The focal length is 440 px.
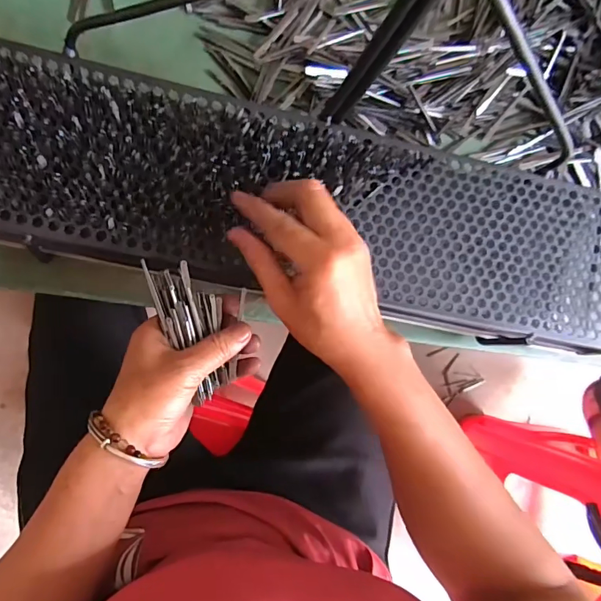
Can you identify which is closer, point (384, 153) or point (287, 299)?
point (287, 299)

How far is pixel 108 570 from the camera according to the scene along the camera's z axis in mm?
297

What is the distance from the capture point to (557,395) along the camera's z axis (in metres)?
1.202

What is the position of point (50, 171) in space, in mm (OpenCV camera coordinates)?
(-187, -95, 307)

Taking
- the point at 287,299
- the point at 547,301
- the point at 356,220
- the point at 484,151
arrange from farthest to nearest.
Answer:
the point at 484,151, the point at 547,301, the point at 356,220, the point at 287,299

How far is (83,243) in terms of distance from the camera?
0.317 metres

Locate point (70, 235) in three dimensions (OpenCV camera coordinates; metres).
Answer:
(-0.177, -0.049, 0.313)

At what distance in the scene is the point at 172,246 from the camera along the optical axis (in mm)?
336

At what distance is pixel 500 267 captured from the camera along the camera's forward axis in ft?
1.401

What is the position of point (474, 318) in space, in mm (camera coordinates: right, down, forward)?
(144, 19, 416)

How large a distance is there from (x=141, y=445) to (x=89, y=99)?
0.255 m

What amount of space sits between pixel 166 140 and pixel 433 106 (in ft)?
0.958

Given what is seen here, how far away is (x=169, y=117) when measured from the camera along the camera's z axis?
0.333 meters

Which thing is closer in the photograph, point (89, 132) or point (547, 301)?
point (89, 132)

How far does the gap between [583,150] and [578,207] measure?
0.120 m

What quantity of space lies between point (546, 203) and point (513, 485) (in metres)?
1.008

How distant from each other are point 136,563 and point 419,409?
0.792ft

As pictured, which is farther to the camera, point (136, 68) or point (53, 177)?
point (136, 68)

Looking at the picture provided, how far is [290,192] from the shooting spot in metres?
0.296

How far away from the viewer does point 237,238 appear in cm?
30.1

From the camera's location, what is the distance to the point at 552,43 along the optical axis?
55.1 centimetres

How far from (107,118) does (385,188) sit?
0.761ft

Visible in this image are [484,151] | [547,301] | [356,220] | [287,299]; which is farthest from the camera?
[484,151]
